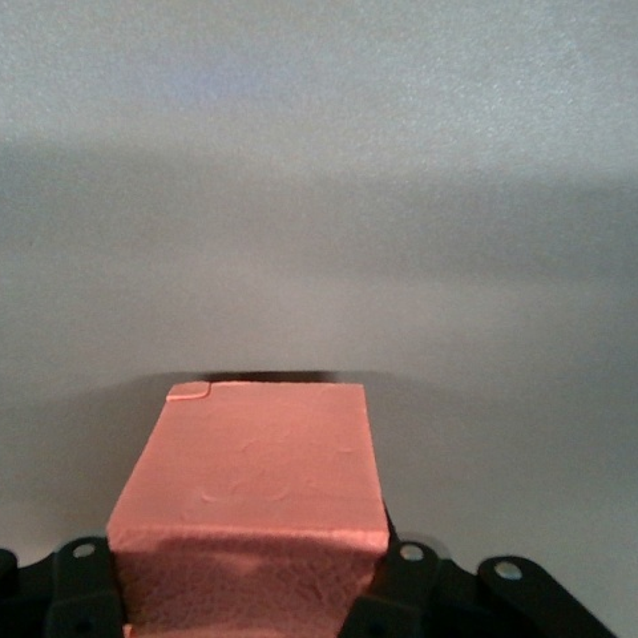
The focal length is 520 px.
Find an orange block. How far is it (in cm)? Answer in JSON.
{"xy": [247, 528], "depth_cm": 10.5}
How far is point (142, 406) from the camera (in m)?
0.173
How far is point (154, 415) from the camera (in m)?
0.175
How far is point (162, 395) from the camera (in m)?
0.173
